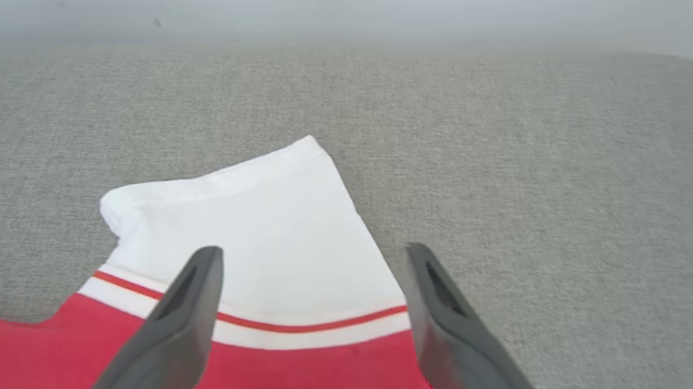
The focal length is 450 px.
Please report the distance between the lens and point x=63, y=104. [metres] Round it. approximately 0.28 m
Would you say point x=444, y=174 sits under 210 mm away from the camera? no
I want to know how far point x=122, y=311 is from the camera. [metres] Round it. approximately 0.19 m
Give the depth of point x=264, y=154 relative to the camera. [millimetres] approximately 262 mm
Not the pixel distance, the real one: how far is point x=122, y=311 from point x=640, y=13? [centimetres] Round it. approximately 52 cm
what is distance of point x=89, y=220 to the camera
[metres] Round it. approximately 0.23 m
